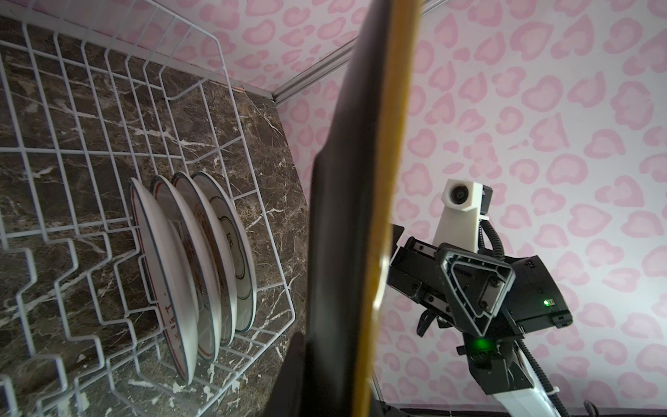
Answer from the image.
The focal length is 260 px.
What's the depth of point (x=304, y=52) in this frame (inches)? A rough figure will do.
26 inches
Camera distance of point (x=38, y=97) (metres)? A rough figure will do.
0.27 metres
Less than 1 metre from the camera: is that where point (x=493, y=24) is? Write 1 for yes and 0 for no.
1
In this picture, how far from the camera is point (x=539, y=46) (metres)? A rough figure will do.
0.58 metres
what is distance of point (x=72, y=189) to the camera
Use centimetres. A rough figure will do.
28 centimetres
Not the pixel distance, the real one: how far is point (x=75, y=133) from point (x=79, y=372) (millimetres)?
257 millimetres
